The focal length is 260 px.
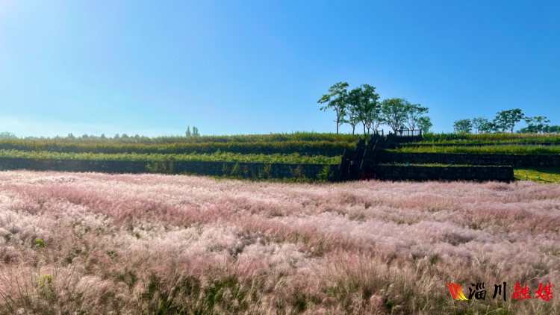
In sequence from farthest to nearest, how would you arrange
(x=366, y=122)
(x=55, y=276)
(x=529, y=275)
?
(x=366, y=122)
(x=529, y=275)
(x=55, y=276)

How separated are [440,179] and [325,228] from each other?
12305 mm

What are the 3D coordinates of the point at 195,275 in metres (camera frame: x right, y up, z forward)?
(-1.02, -1.42, 3.11)

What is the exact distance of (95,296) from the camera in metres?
2.60

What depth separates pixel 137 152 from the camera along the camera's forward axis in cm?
2997

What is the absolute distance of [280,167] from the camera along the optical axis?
17.0 meters

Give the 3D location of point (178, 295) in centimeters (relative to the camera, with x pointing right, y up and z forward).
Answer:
(-110, -149, 279)

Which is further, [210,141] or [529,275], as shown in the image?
[210,141]

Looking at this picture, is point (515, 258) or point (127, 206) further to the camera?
point (127, 206)

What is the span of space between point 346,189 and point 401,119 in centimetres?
7081

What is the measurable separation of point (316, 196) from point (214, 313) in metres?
7.45

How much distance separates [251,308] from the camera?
8.68ft

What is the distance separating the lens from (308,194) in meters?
10.3

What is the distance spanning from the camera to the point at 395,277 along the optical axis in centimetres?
315

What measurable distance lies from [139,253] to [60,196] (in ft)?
15.6

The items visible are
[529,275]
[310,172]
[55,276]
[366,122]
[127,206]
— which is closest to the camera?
[55,276]

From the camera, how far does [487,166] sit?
14414 millimetres

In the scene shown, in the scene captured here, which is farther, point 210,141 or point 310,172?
point 210,141

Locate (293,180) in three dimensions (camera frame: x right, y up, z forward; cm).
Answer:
(87, -143, 1616)

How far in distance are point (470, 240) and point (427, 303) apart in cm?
321

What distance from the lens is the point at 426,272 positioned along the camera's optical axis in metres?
3.46

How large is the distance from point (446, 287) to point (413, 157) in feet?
63.9

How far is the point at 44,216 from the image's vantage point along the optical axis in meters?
4.93
